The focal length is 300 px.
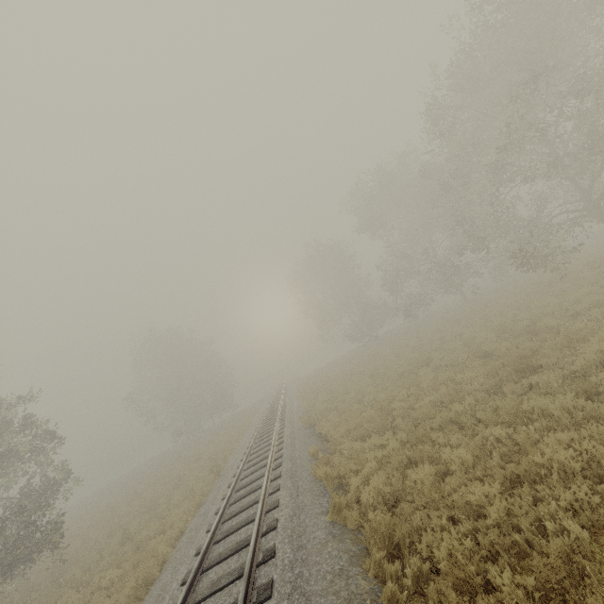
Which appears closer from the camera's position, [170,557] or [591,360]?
[591,360]

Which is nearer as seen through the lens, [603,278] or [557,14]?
[603,278]

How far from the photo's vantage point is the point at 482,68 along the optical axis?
18.7 metres

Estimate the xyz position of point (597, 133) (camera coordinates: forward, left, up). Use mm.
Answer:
(16016, -15690, 8934)

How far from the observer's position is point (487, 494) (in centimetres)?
519

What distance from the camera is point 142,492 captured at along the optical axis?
24203 millimetres

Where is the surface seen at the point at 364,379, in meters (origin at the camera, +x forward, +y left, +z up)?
(21.34, -4.44, -5.50)

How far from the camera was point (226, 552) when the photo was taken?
23.9 ft

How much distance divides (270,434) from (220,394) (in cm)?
2817

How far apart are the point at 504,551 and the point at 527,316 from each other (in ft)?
44.1

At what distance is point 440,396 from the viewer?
10750mm

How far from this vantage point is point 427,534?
508cm

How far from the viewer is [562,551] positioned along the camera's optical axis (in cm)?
361

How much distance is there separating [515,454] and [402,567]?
3.13 meters

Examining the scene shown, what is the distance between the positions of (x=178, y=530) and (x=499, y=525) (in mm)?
11496

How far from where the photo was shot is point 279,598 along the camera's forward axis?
200 inches

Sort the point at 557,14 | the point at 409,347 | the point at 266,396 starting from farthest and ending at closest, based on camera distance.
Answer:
1. the point at 266,396
2. the point at 409,347
3. the point at 557,14

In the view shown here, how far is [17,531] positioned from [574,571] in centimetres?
1854

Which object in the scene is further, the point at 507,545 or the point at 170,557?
the point at 170,557

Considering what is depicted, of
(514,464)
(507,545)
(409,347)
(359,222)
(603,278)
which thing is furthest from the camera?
(359,222)

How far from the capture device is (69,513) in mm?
34469
